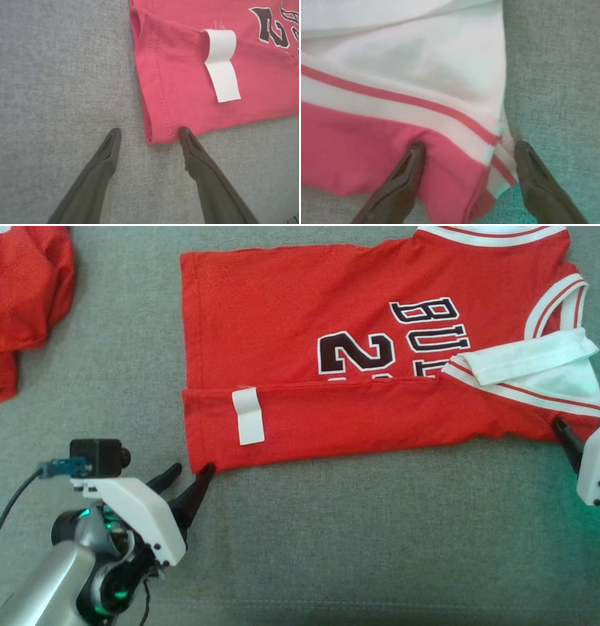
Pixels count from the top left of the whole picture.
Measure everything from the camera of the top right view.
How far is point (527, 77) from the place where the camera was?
0.349 feet

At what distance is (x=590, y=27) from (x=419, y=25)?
0.082 metres

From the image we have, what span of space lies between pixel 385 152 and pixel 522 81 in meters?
0.070

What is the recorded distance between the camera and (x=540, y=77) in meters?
0.106

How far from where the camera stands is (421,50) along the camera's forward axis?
0.092 meters

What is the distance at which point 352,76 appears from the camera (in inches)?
3.74

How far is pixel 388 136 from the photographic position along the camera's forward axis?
97 millimetres

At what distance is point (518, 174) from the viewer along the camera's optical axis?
9.0 centimetres

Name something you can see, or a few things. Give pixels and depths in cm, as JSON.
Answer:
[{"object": "garment", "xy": [311, 131], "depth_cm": 9.6}]

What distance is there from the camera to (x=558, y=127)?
102mm

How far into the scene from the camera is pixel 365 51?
9.4 cm

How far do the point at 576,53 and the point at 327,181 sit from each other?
0.127m

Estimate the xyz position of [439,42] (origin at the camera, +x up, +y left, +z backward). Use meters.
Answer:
(0.028, 0.004, -0.092)

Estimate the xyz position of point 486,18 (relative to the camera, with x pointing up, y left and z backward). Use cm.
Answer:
(3.9, -1.5, -9.6)

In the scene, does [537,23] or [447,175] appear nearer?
[447,175]
